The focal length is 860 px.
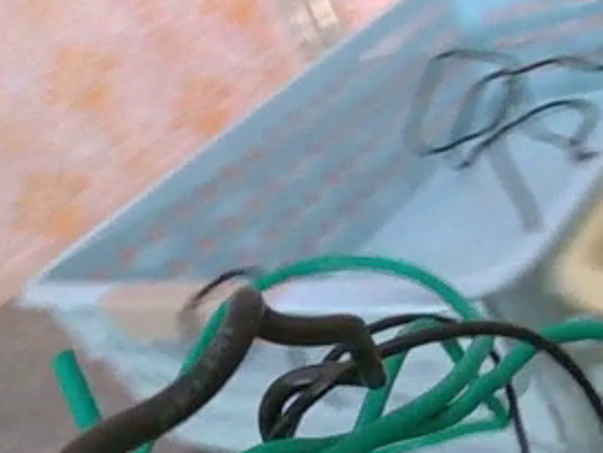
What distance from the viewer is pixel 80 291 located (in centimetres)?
27.7

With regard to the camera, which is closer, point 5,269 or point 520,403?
point 520,403

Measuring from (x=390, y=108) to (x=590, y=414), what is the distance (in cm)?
26.7

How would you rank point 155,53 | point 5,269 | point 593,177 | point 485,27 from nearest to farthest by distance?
1. point 593,177
2. point 485,27
3. point 5,269
4. point 155,53

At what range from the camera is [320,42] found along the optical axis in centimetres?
74.5

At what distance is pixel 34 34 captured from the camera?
64.8 centimetres

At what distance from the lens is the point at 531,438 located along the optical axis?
0.188 m

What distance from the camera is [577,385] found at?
0.571ft

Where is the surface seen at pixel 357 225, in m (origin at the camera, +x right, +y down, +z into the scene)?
(0.027, 0.000, 0.407)

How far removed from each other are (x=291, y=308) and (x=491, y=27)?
31.0cm

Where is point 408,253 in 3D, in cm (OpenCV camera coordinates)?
(4.7, 1.2, 38.0)

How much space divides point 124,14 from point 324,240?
0.355m

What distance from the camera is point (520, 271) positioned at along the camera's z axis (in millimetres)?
159

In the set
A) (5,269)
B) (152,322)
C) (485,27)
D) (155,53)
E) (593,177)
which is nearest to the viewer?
(593,177)

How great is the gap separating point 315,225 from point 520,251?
0.758ft

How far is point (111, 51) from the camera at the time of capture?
676mm

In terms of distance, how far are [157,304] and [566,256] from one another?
0.379ft

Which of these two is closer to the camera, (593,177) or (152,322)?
(593,177)

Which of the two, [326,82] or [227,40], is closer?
[326,82]

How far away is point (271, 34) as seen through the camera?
29.19 inches

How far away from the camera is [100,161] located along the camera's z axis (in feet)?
2.217

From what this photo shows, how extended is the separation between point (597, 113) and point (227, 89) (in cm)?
37.4

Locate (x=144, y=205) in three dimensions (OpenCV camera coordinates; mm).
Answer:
(-58, -7, 342)
